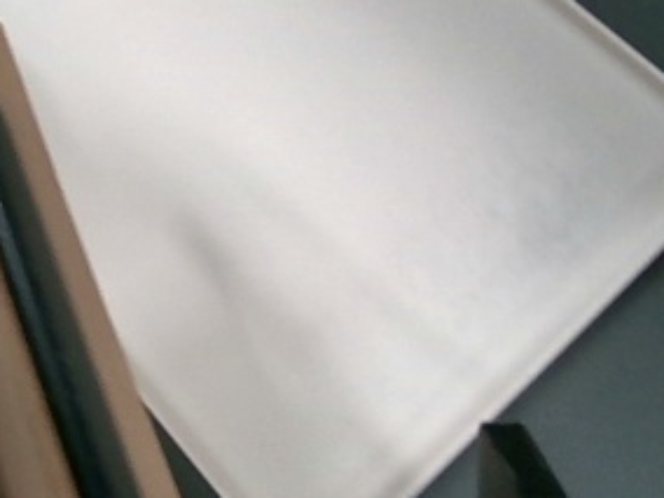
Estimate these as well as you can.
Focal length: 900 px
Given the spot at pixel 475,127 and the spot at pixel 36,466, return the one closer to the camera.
Looks like the spot at pixel 36,466.
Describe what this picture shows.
A blurry close view of a pale, flat panel or tray with a thin raised edge on a dark grey surface, with brown and black strips at the left and a small dark object at the bottom right.
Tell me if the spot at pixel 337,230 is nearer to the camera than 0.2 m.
No.
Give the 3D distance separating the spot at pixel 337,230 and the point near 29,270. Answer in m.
Estimated: 0.255 m.
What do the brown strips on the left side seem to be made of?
They look like wood or a wood-like material.
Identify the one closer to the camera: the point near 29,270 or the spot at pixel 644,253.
The point near 29,270 is the nearer one.
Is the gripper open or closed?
Can't tell from this view.
